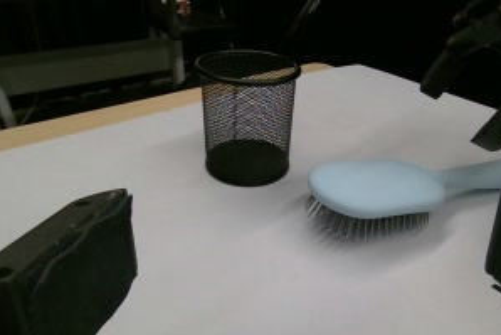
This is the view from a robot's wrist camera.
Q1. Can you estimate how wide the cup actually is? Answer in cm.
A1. 7.6

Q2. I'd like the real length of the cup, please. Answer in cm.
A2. 12.7

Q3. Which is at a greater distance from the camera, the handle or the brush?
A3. handle

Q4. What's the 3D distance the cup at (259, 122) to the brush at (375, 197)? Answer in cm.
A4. 11.3

